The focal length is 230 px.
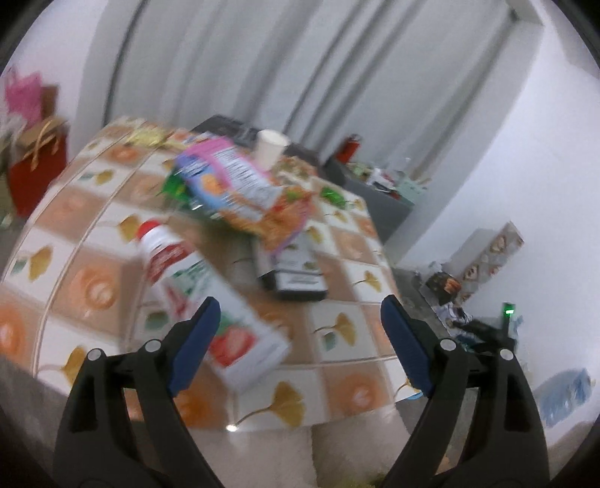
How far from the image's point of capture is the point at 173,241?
19.7 centimetres

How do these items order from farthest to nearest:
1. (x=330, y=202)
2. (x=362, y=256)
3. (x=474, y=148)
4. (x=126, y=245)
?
1. (x=474, y=148)
2. (x=330, y=202)
3. (x=362, y=256)
4. (x=126, y=245)

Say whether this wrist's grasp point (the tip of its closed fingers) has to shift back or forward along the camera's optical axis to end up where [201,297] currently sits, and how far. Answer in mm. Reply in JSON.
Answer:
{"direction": "forward", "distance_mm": 34}

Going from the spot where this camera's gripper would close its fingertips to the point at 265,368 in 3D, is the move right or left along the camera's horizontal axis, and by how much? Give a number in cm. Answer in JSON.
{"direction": "left", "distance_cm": 2.6}

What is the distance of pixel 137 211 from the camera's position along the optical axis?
0.263 meters

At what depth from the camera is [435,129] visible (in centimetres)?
130.1

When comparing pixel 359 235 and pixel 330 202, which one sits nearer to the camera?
pixel 359 235

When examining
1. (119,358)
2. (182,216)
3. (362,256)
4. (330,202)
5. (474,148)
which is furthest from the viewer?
(474,148)

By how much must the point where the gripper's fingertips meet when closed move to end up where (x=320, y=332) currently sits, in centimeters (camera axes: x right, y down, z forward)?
(2.4, 8.2, 14.0)

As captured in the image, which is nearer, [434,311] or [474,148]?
[474,148]

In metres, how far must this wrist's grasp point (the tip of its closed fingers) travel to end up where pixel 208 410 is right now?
0.138

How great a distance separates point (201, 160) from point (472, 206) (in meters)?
1.682

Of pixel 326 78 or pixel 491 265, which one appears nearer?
pixel 326 78

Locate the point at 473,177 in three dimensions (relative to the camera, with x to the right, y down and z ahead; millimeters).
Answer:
(1090, -386, 1118)

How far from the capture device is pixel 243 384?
0.465ft

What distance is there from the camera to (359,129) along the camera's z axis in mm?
1235

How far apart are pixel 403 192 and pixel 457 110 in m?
0.812

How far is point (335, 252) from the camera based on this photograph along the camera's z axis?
42.1 cm

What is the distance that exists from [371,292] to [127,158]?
515 mm

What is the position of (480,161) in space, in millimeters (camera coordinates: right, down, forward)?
(1102, -476, 1042)

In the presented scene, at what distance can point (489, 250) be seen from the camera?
3.923 ft

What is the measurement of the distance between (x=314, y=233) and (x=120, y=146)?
44.7 centimetres

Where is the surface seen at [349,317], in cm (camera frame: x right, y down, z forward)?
(6.9, 11.3, 31.1)

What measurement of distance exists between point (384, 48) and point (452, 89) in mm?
605

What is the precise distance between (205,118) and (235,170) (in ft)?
3.020

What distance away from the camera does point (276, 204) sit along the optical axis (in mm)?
321

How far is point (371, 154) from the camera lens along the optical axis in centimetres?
139.3
